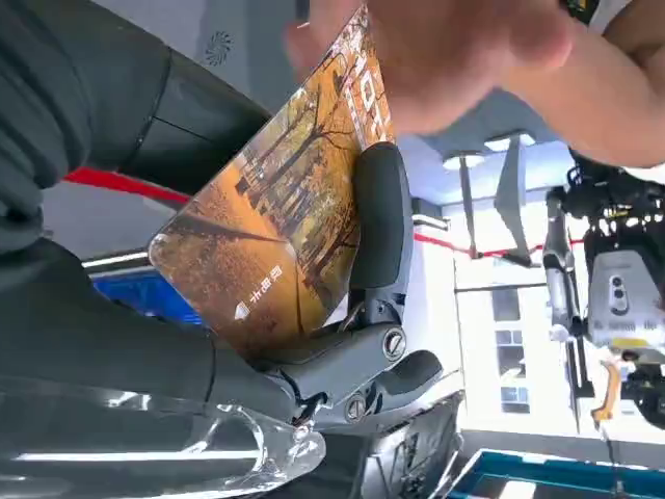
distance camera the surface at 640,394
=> 1.54 meters
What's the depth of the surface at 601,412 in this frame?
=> 1.54 meters
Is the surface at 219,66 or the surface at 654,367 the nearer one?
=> The surface at 219,66
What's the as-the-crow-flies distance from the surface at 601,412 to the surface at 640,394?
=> 0.16 meters
